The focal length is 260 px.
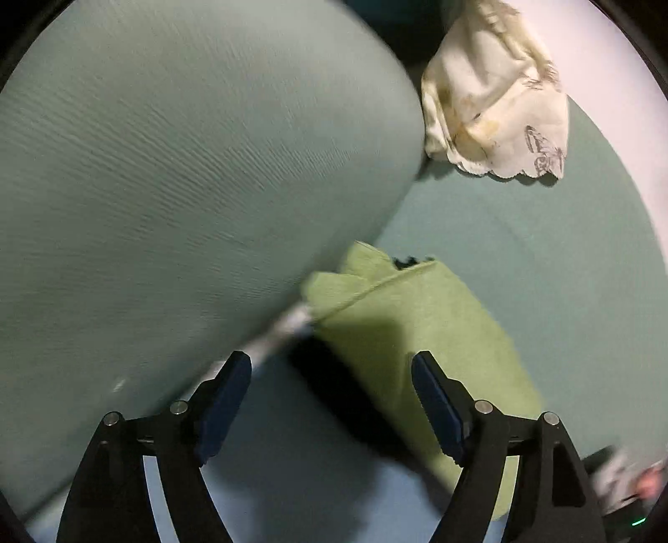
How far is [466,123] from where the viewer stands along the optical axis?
216 millimetres

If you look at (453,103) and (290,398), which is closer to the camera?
(290,398)

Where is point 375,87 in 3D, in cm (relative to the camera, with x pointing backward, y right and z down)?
(-14.4, 3.2, -13.9)

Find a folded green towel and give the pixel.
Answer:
(421, 346)

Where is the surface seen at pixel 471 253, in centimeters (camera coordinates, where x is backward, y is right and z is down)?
(-28.6, 17.5, -3.5)

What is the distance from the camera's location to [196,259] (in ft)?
0.335

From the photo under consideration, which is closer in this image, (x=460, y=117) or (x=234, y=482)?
(x=234, y=482)

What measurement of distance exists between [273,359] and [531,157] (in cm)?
33.8

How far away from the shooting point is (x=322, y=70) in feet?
0.312

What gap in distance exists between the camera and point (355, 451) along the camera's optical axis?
0.493 ft

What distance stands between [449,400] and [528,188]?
287 mm

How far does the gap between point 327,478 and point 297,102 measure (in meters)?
0.212

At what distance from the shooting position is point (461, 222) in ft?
0.921

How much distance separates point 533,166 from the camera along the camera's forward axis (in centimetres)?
20.8

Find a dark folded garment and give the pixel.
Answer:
(334, 384)

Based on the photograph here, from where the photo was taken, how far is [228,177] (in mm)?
92

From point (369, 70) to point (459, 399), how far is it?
0.196 meters

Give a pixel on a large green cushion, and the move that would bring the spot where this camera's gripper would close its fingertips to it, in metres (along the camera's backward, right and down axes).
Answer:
(167, 188), offset (0.059, -0.056, -0.067)

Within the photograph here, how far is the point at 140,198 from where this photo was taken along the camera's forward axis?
0.064m

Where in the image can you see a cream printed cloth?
(497, 96)

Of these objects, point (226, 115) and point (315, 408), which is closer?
point (226, 115)
